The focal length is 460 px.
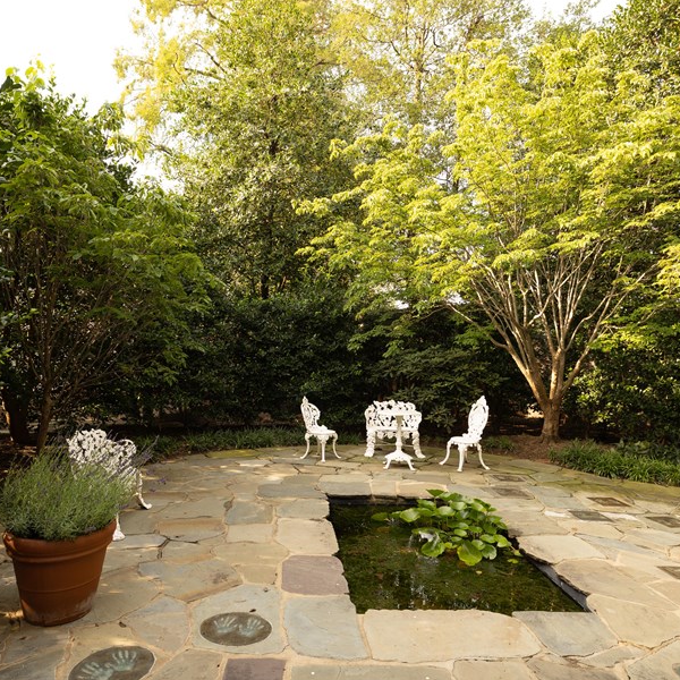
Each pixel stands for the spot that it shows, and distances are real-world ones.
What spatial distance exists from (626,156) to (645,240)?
2686 mm

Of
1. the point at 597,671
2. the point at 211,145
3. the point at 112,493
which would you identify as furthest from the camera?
the point at 211,145

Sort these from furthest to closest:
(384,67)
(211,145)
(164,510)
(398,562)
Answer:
(384,67)
(211,145)
(164,510)
(398,562)

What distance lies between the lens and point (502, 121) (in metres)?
6.53

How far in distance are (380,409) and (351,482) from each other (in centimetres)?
180

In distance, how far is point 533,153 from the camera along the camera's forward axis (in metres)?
6.25

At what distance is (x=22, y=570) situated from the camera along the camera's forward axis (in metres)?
2.66

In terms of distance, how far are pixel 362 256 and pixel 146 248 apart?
155 inches

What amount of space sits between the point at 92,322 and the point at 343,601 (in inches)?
191

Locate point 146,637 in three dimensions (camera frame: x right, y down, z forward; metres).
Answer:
(-1.07, 1.65, 2.58)

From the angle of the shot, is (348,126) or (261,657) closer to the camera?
(261,657)

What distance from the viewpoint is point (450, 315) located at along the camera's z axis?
9001 millimetres

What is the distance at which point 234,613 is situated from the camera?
9.31ft

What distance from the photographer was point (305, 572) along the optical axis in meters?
3.42

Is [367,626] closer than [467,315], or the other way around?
[367,626]

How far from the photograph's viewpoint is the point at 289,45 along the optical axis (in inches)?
427

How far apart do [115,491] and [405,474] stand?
429 cm

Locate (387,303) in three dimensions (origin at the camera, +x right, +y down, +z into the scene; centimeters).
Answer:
(92, -71, 891)

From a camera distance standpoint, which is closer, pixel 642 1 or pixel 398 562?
pixel 398 562

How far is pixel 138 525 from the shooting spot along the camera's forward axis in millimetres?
4314

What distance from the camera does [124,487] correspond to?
10.5 ft

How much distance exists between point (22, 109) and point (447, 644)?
5.83m

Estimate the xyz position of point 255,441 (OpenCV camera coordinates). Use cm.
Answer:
(-149, 180, 818)
